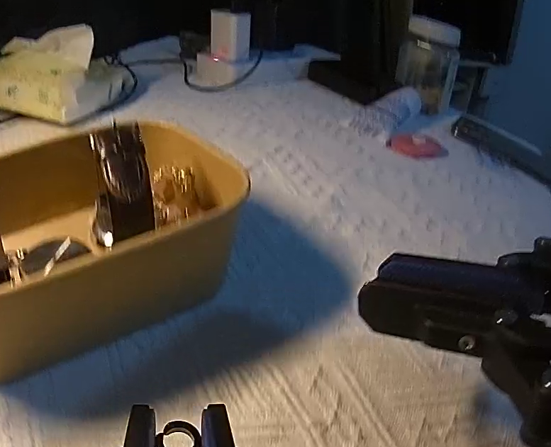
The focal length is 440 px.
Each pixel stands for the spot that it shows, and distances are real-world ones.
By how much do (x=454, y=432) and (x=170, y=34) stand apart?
0.721 metres

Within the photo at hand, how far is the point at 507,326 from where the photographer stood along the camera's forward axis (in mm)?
104

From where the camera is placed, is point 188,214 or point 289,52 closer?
point 188,214

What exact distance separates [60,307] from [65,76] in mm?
272

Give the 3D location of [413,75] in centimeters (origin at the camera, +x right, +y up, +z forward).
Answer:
(17.3, 18.1, 49.2)

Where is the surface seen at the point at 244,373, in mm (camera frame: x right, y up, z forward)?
(-12, -64, 178)

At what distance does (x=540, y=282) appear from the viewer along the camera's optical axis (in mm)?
132

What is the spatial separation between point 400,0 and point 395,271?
0.963 metres

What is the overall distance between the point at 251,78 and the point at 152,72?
12.9 centimetres

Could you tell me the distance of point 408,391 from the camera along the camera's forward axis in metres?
0.183

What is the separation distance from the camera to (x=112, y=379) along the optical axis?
163 mm

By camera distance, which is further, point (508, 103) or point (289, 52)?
point (508, 103)

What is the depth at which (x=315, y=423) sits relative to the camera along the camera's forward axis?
6.42 inches

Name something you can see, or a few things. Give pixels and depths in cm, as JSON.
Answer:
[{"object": "watches", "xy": [122, 179], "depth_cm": 18.0}, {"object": "tan box", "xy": [110, 292], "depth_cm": 15.7}]

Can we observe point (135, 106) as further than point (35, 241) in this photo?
Yes

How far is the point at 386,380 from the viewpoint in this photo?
0.612 ft

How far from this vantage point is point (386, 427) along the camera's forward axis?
16.6 centimetres

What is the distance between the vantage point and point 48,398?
149 mm
